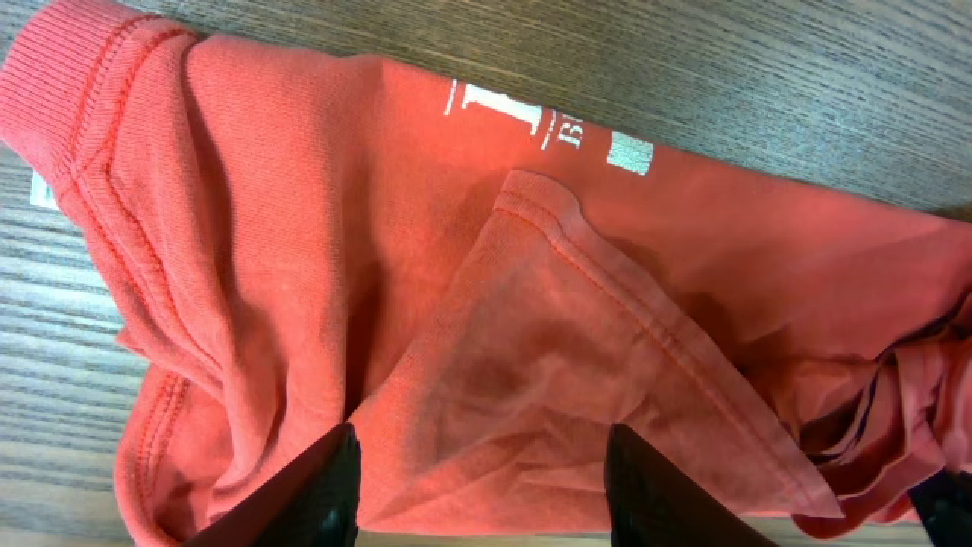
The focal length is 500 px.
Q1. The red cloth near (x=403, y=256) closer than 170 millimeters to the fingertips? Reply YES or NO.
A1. YES

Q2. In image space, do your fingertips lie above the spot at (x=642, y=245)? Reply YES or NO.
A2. NO

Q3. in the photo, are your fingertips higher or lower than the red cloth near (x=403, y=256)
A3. lower

